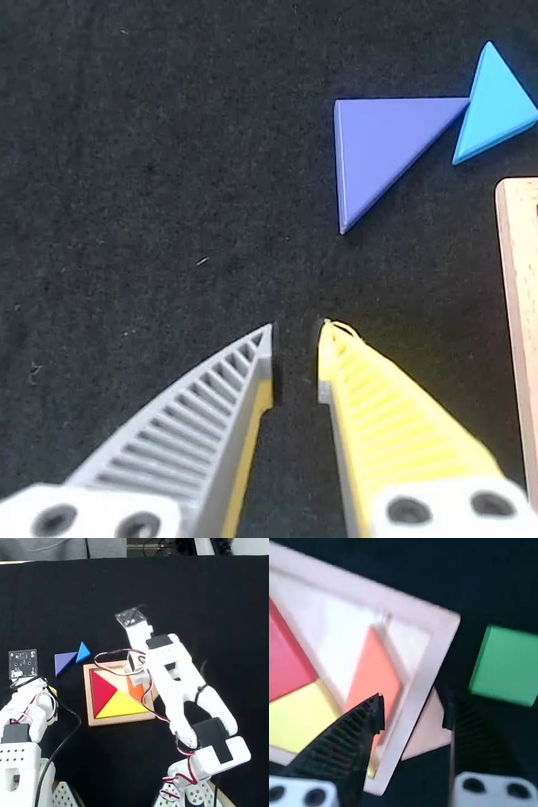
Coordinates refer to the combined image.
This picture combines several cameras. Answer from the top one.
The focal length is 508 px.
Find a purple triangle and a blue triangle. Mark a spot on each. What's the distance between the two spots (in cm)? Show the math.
Purple triangle: pixel (383, 147), depth ≈ 17.3 cm
Blue triangle: pixel (497, 100), depth ≈ 17.8 cm
Gap in the image plane ≈ 4.4 cm
Depth gap = 17.8 - 17.3 = 0.5 cm
Distance = sqrt(gap in the image plane^2 + depth gap^2) = sqrt(4.4^2 + 0.5^2) = 4.4 cm
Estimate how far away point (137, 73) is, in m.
0.188
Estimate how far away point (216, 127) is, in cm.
18.3
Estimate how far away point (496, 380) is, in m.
0.164
